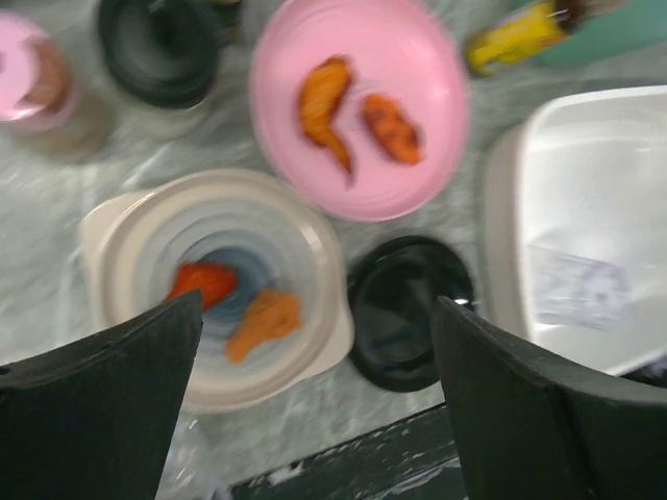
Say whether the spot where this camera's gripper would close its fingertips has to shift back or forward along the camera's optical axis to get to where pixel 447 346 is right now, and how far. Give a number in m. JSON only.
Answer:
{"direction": "back", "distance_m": 0.024}

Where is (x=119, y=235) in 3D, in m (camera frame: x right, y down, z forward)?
(-0.149, -0.012, 0.284)

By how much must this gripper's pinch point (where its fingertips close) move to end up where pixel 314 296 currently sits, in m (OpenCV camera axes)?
(-0.010, 0.020, 0.205)

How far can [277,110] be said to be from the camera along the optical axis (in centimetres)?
33.7

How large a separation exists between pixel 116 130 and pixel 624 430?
1.088 feet

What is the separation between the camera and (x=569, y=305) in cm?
37.5

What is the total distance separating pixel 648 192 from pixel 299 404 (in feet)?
1.69

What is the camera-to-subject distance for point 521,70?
1.415 ft

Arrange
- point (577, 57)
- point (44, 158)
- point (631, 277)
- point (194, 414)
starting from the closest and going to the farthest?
point (44, 158) → point (194, 414) → point (577, 57) → point (631, 277)

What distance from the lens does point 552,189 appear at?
1.509 feet

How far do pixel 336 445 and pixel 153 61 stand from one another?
1.135 feet

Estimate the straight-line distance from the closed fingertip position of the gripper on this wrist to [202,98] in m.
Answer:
0.15

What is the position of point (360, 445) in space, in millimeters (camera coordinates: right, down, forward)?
(27, 187, 394)

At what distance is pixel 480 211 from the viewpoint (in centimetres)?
41.9

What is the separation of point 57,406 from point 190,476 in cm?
31.7

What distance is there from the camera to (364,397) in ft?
1.29

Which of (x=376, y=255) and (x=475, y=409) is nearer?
(x=475, y=409)

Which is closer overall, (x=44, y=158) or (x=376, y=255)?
(x=44, y=158)

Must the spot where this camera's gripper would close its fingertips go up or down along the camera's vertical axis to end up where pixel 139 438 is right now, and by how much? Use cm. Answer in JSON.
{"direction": "down", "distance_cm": 2.9}

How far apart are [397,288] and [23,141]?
31.4 cm

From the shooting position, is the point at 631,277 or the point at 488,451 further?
the point at 631,277

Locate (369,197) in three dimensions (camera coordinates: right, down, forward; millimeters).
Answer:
(34, -50, 371)

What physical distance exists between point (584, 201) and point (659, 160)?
139 mm

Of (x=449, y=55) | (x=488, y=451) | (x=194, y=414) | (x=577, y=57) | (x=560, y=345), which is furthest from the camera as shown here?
(x=560, y=345)

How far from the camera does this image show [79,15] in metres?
0.28

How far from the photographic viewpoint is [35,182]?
28.0 cm

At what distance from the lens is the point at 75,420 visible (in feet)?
0.25
